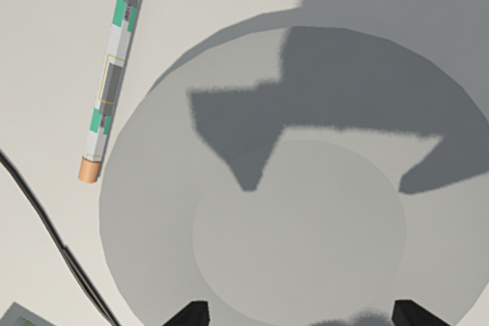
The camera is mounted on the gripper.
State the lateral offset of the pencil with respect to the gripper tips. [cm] Left: 8.7 centimeters
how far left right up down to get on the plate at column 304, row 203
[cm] Right: 0.7 centimeters; up: 2.2 centimeters
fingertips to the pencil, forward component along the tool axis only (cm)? 5.6 centimeters
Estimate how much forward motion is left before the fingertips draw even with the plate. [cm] 5.9 centimeters
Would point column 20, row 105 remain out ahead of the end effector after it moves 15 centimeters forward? No
